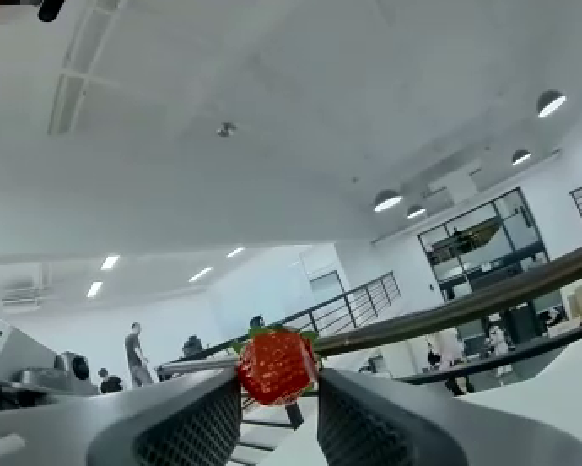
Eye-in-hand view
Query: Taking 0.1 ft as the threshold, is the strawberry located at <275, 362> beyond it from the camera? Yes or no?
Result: yes
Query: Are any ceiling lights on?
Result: Yes, several are lit.
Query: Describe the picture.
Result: A gripper holds a red strawberry in a bright white indoor space with railings, ceiling lights and people in the background.
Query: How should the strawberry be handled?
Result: Grip it gently to avoid bruising.
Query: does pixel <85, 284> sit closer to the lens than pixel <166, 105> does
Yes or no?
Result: no
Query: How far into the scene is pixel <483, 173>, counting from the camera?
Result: about 19.3 ft
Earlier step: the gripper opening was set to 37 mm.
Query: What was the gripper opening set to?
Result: 37 mm
